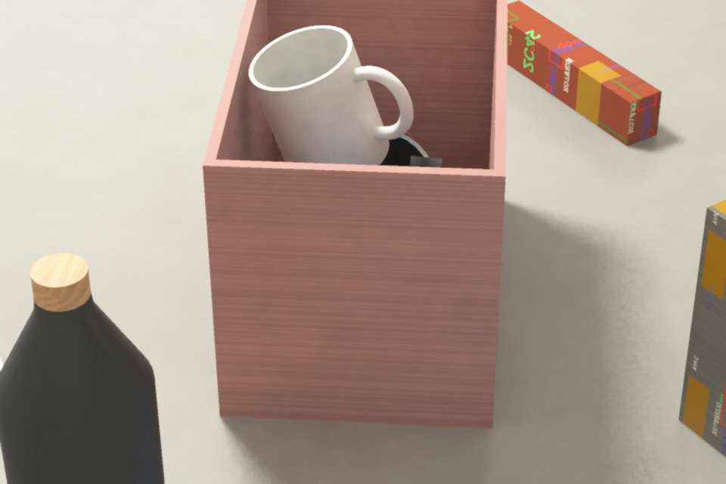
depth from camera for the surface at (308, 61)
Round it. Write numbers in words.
four feet
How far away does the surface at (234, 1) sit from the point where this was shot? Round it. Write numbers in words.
six feet
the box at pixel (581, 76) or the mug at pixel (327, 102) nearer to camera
the mug
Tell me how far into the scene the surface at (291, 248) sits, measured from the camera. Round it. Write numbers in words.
four feet
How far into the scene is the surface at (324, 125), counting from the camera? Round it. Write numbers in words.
four feet
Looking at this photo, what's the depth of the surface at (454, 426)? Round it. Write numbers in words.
four feet
